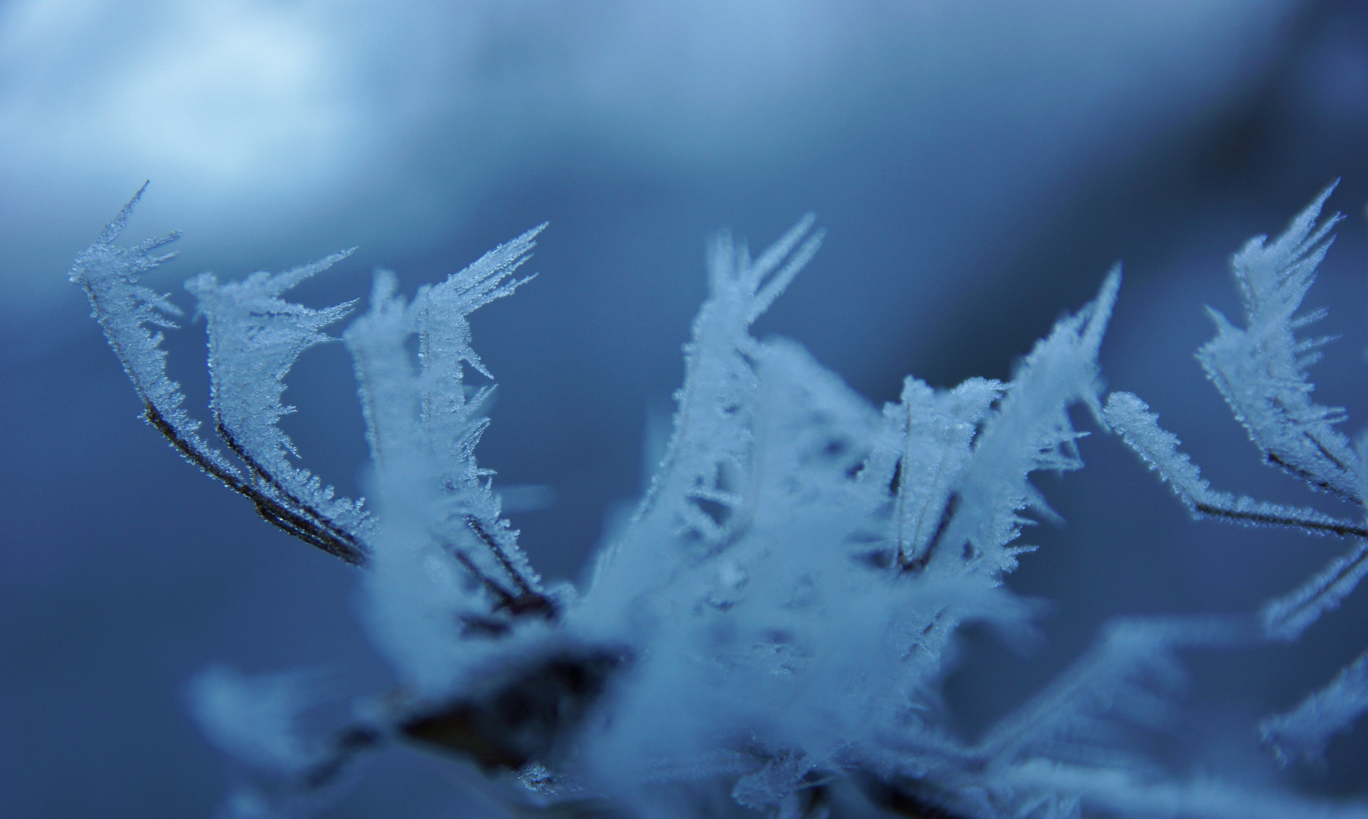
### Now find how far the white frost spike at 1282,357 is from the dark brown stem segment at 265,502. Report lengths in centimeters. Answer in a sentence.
It's about 5.9 centimetres.

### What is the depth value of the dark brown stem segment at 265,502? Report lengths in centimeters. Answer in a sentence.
That's 4.8 centimetres.

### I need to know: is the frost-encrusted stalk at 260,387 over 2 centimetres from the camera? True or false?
true

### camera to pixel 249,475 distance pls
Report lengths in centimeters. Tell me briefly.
Around 4.8 centimetres.

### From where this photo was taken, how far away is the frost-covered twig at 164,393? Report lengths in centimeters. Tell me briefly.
Around 4.8 centimetres.

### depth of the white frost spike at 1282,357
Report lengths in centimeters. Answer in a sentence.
The depth is 4.9 centimetres.

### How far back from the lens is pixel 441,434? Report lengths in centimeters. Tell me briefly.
4.8 centimetres or so.

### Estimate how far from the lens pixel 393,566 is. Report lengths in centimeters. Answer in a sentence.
That's 3.8 centimetres.

